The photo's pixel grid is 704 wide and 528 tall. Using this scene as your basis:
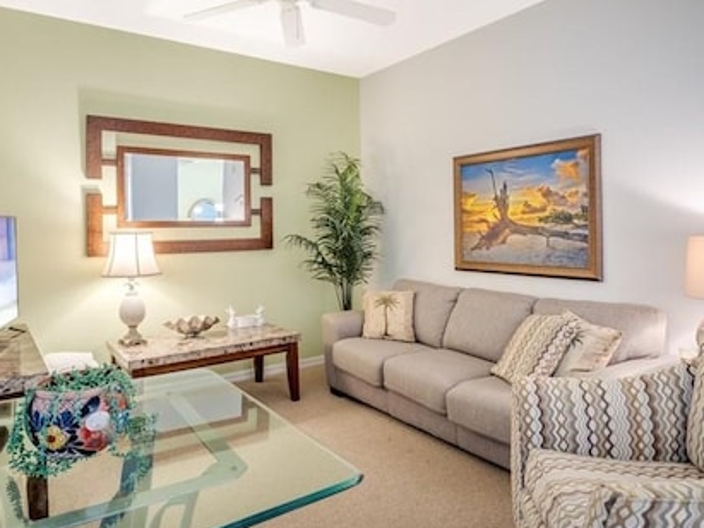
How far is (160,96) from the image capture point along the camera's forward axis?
152 inches

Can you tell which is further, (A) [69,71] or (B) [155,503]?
(A) [69,71]

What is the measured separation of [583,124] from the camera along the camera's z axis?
3213 mm

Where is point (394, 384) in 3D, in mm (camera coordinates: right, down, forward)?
(266, 755, 3290)

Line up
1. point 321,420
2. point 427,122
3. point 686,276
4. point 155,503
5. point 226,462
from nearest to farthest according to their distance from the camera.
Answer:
point 155,503, point 226,462, point 686,276, point 321,420, point 427,122

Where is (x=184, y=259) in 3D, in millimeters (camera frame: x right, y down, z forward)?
(-1354, -42, 4040)

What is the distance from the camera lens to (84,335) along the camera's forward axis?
365 centimetres

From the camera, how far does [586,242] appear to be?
10.6 feet

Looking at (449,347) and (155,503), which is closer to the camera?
(155,503)

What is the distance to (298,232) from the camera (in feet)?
15.1

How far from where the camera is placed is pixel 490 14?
11.6 feet

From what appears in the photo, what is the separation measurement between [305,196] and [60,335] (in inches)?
89.0

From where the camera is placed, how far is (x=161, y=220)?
3896 mm

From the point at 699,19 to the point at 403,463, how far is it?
112 inches

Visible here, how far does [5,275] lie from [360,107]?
3.42 m

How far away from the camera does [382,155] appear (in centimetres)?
476

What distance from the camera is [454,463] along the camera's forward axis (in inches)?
113

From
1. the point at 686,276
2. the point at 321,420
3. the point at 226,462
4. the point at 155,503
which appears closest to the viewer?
the point at 155,503

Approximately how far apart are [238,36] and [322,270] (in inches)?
82.7

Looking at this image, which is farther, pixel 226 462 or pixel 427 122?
pixel 427 122

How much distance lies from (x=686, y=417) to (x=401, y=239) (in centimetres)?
292

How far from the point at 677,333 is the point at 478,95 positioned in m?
2.09

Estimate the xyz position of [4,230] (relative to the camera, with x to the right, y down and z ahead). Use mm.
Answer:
(-1862, -182, 2640)
